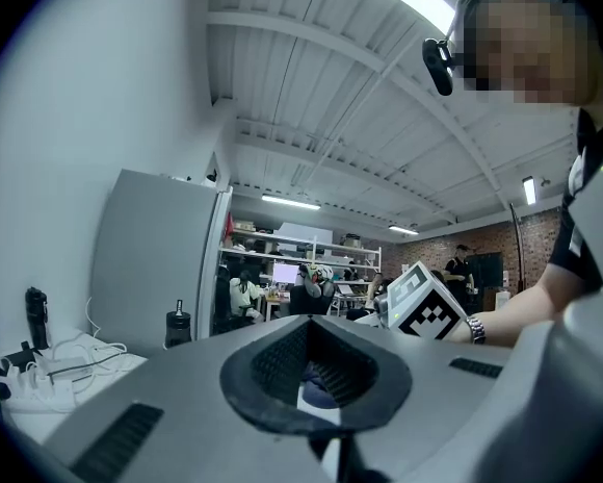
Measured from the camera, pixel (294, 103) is 141.2cm away.
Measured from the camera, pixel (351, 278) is 412.4cm away.
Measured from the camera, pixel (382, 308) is 19.6cm away.
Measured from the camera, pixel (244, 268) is 274.2cm away.
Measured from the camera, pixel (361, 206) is 375.3cm away.
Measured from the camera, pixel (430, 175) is 209.5cm away.
